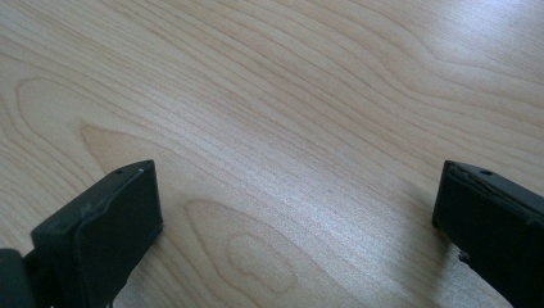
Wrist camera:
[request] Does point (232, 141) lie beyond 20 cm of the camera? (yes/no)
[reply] No.
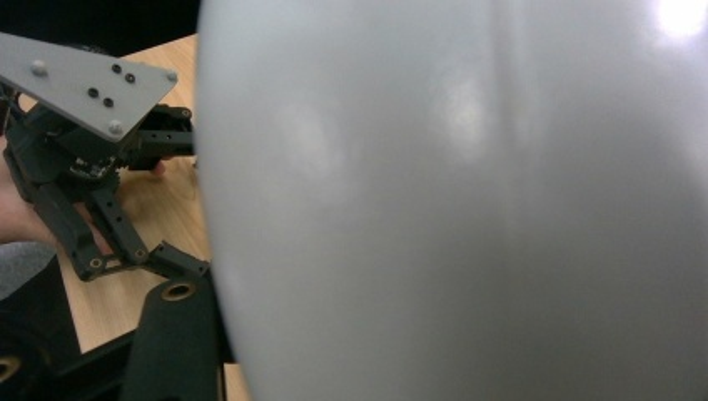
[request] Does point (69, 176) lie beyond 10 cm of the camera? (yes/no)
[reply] Yes.
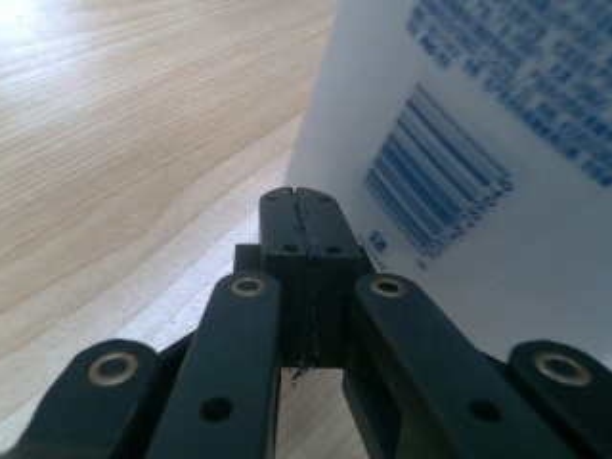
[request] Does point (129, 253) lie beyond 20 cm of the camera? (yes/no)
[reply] No.
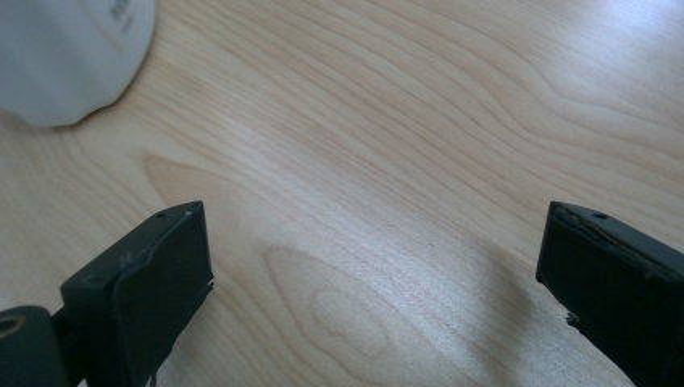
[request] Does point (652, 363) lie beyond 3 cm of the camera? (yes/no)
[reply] Yes.
